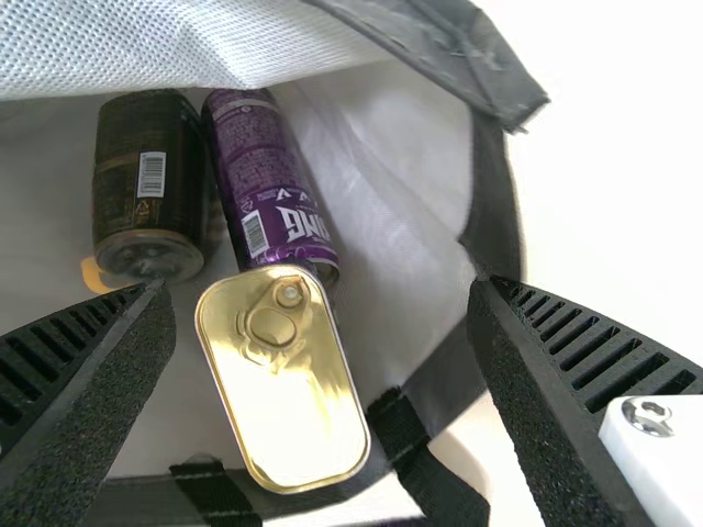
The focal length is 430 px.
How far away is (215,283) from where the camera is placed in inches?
7.09

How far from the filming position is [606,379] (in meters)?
0.07

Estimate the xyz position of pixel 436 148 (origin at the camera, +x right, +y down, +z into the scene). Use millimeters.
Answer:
(60, -81, 306)

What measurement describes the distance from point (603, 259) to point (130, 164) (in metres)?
0.30

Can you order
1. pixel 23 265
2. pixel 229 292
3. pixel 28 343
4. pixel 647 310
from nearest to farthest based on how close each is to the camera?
1. pixel 28 343
2. pixel 229 292
3. pixel 647 310
4. pixel 23 265

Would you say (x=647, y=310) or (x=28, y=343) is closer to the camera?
(x=28, y=343)

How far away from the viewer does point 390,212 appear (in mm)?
292

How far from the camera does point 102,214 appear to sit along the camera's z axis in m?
0.25

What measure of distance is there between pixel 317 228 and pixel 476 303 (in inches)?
5.72

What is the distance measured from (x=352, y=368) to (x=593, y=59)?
0.799 feet

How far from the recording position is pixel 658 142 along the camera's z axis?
0.919 feet

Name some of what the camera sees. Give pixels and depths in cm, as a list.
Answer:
- gold tin [291, 396]: 18.6 cm
- purple can [258, 177]: 25.4 cm
- dark cylinder [148, 181]: 25.9 cm

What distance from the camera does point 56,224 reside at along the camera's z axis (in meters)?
0.30

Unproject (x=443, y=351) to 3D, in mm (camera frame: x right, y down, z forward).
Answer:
(44, 43, 210)

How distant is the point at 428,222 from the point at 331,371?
0.14 meters

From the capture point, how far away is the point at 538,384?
7.4 cm

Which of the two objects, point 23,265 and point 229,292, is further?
point 23,265

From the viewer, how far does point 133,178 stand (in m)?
0.26
